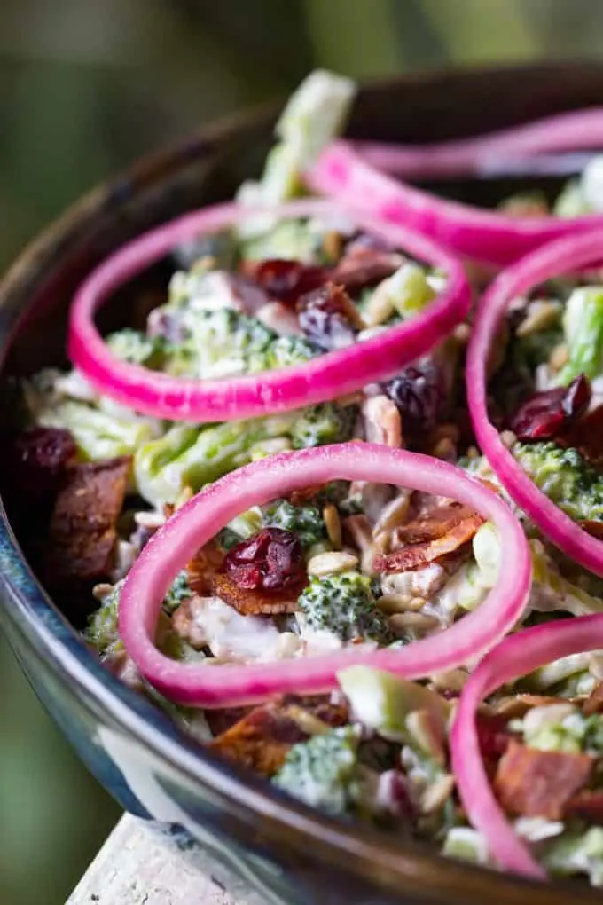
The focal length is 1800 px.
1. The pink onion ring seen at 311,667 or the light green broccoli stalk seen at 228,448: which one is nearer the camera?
the pink onion ring
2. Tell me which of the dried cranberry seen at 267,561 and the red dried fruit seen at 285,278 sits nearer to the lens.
the dried cranberry
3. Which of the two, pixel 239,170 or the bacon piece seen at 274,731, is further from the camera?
pixel 239,170
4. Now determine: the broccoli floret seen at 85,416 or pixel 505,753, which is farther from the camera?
the broccoli floret seen at 85,416
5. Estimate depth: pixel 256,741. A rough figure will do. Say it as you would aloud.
twenty-four centimetres
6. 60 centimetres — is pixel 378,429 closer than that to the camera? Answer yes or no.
yes
